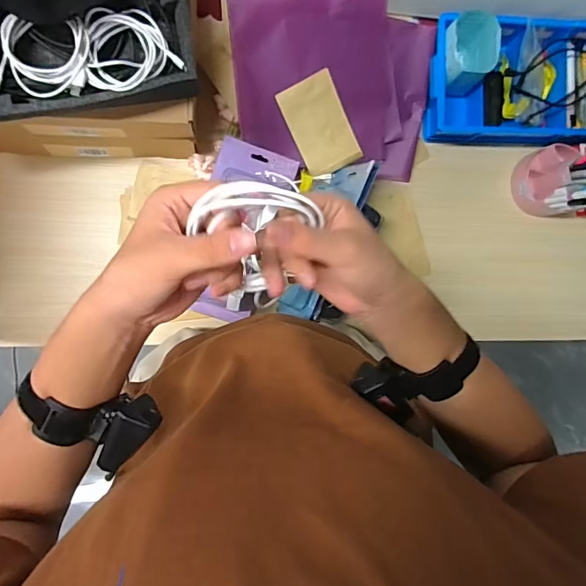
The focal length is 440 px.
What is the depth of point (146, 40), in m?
0.545
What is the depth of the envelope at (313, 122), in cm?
76.8
